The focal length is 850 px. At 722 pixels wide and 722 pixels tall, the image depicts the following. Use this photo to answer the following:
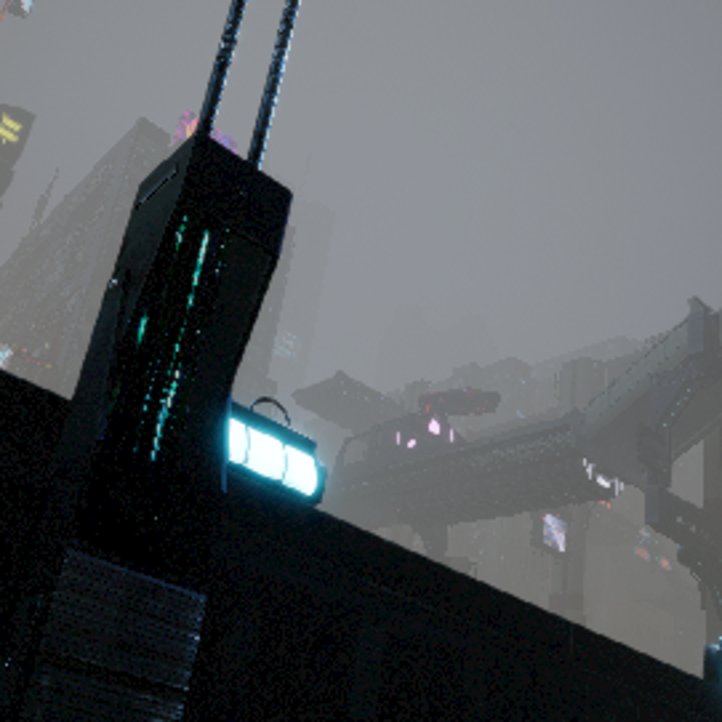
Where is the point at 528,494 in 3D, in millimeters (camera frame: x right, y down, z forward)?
(7425, 6393, 41153)

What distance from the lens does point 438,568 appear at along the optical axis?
5746 mm

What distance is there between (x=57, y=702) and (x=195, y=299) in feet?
6.56

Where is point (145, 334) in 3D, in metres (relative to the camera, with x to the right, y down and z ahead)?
(-1.02, -0.12, 3.85)

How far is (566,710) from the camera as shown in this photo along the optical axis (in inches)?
236

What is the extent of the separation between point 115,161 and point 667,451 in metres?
53.3

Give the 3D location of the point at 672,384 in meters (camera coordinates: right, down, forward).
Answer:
(11.86, 1.14, 36.05)

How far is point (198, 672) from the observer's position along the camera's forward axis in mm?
4127

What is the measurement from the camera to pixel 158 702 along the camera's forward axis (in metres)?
3.04

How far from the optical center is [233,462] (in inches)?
190

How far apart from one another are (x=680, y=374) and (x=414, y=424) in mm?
17093

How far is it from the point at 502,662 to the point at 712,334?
3248 cm

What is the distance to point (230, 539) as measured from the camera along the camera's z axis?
4.49 meters

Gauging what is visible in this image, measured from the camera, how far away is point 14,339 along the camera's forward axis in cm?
7422

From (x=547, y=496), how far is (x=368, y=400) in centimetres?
2591

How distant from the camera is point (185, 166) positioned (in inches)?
152

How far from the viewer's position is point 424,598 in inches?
220
